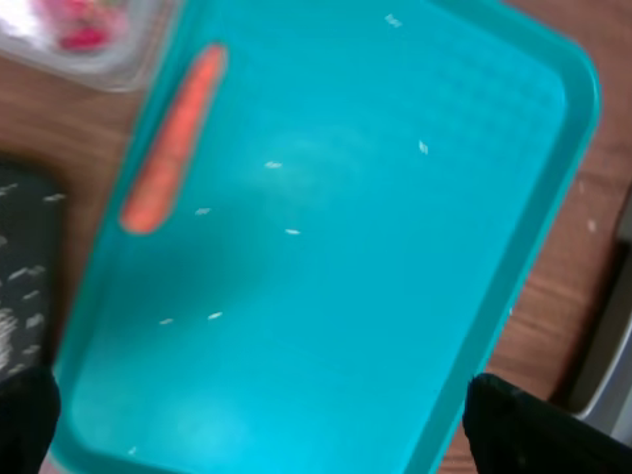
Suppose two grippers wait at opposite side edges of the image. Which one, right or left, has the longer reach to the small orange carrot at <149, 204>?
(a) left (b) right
(b)
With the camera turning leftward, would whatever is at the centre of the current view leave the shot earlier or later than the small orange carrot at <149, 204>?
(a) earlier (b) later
(a)
